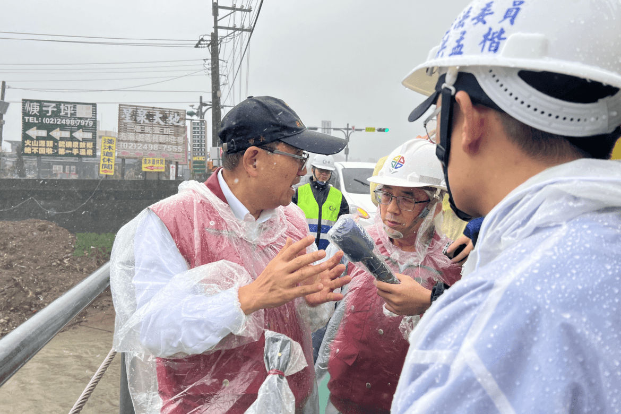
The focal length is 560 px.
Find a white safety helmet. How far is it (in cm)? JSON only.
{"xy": [412, 167], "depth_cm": 155.0}
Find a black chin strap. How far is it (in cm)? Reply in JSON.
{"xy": [446, 146], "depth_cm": 87.5}
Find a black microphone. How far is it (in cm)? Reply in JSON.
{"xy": [360, 248], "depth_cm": 121.5}
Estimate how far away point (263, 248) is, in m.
1.333
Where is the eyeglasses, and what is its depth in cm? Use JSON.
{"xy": [400, 200], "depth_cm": 157.0}
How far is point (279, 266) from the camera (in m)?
1.126
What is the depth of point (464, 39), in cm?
82.6
